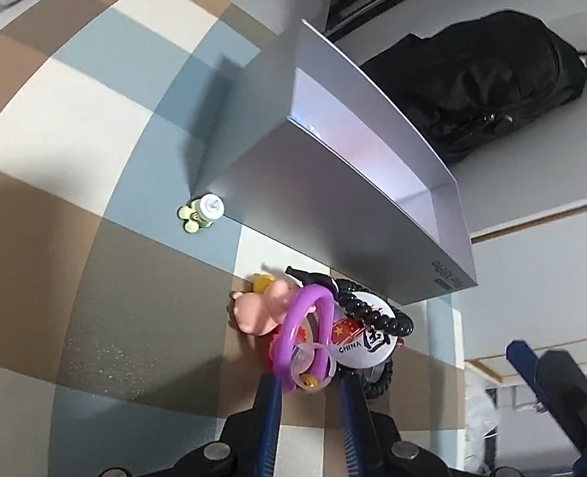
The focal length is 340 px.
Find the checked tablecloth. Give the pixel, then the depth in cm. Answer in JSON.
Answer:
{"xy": [32, 236], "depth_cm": 9.3}

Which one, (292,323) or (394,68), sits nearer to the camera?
(292,323)

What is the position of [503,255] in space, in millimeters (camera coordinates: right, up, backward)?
(361, -16, -512)

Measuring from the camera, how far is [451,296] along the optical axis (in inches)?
13.00

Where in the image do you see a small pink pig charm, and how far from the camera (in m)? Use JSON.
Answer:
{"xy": [260, 308], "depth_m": 0.141}

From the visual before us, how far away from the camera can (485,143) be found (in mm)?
490

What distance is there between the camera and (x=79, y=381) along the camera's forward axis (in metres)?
0.087

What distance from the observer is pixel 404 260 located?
18.7 centimetres

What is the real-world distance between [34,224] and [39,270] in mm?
17

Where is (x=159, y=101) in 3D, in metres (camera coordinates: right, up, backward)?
(-0.067, 0.071, -0.153)

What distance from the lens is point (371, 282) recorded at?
0.708 ft

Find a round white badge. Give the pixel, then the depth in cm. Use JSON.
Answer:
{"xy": [364, 347], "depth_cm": 16.2}

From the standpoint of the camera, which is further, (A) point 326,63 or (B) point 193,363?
(A) point 326,63

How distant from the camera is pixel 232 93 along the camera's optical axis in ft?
0.592

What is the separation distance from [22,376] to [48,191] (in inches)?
2.56

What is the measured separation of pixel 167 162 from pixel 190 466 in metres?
0.126

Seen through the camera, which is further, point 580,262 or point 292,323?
point 580,262

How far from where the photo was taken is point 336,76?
190 mm

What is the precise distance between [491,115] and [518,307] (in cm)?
48.6

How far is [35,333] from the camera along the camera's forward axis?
0.272 ft

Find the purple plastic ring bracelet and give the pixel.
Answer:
[304,333]
